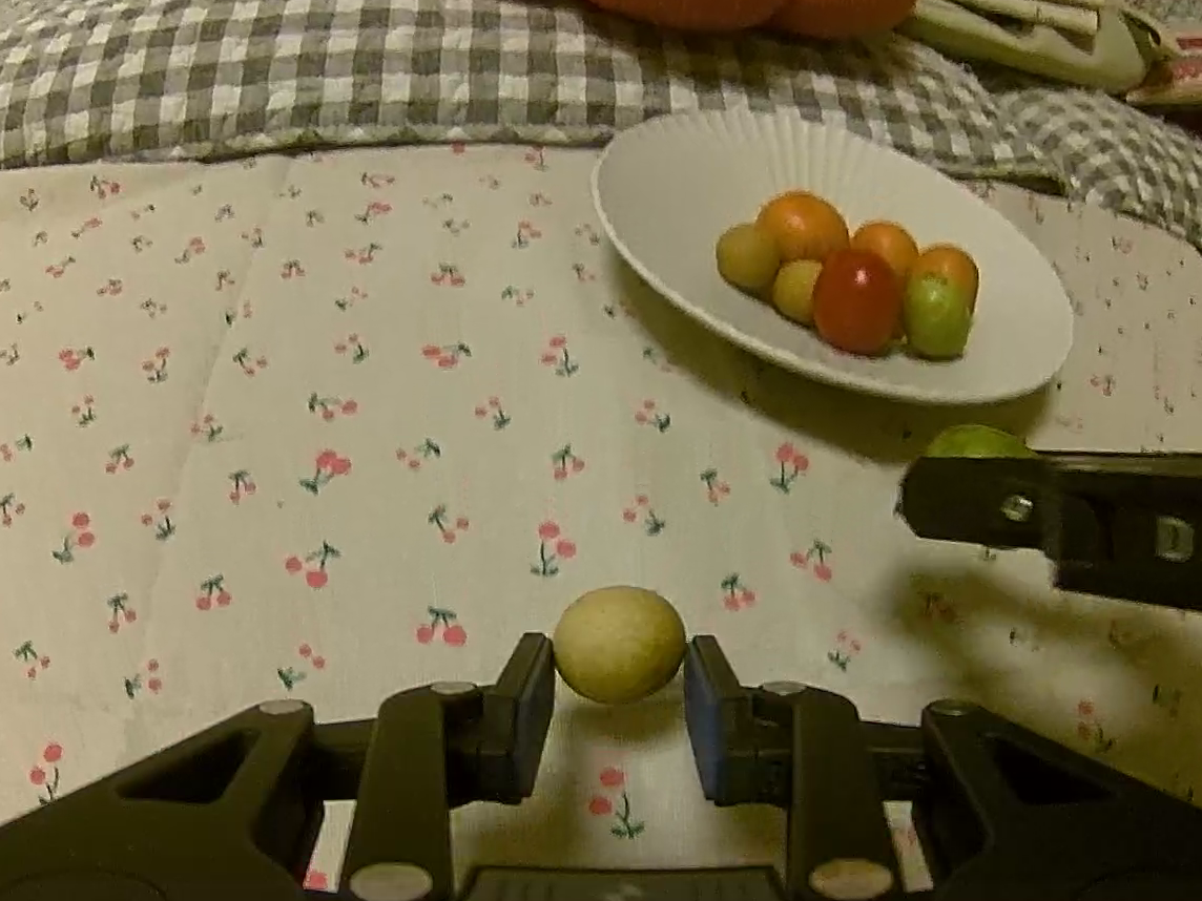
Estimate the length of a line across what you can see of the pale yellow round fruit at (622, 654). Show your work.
Physical size ≈ 2.4 cm
Edge pixels: (607, 587), (633, 702)
Apparent size = √((633 − 607)² + (702 − 587)²) = 118 px
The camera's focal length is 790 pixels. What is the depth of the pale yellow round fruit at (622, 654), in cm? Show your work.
Depth = focal length × physical size / apparent size = 790 × 2.4 / 118 = 16.1 cm
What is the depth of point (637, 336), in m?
0.294
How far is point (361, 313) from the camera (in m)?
0.289
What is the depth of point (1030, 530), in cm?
12.0
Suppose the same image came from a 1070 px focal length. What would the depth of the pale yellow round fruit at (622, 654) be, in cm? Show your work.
Depth = focal length × physical size / apparent size = 1070 × 2.4 / 118 = 21.8 cm
